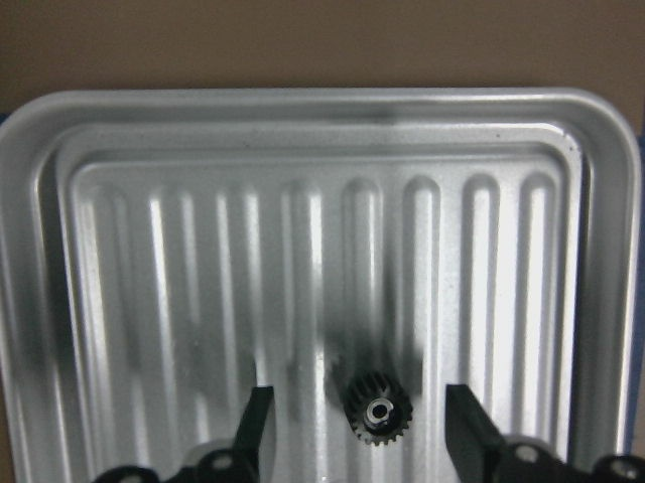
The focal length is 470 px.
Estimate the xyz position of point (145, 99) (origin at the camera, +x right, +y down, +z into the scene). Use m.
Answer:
(-0.051, -0.041, 0.134)

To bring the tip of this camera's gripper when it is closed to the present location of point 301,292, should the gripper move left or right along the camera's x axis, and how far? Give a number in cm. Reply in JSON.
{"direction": "left", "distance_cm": 1.9}

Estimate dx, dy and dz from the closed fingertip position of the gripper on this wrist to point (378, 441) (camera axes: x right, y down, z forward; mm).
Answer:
(6, 9, -3)

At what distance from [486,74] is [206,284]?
0.380 ft

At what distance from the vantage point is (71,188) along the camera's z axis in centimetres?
14.4

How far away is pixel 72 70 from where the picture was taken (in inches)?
5.59

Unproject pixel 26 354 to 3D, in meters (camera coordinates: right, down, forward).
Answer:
(-0.092, 0.035, 0.144)

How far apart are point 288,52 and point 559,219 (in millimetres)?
108

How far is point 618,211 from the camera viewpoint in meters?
0.160

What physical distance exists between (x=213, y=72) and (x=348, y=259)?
73 millimetres

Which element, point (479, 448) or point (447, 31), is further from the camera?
point (447, 31)

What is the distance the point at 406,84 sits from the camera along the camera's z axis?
15.3cm

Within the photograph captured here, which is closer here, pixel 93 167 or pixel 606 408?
pixel 93 167

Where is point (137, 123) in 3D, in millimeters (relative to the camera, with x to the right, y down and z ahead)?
(-57, -37, 143)

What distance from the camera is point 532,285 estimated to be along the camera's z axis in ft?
0.543

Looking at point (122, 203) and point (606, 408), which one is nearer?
point (122, 203)

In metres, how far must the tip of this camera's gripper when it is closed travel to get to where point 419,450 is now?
0.030

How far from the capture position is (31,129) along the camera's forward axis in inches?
5.23

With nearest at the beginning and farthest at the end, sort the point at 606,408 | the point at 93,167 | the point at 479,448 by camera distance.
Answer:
the point at 479,448
the point at 93,167
the point at 606,408

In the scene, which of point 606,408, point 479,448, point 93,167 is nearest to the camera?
point 479,448

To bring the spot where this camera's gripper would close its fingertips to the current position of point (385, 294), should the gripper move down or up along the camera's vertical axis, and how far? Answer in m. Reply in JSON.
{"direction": "up", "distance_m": 0.040}

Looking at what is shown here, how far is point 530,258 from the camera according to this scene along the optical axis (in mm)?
164

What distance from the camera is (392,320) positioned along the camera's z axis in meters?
0.161

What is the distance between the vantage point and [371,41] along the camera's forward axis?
0.492ft

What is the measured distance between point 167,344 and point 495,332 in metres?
0.113

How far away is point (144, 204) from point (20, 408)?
0.074 meters
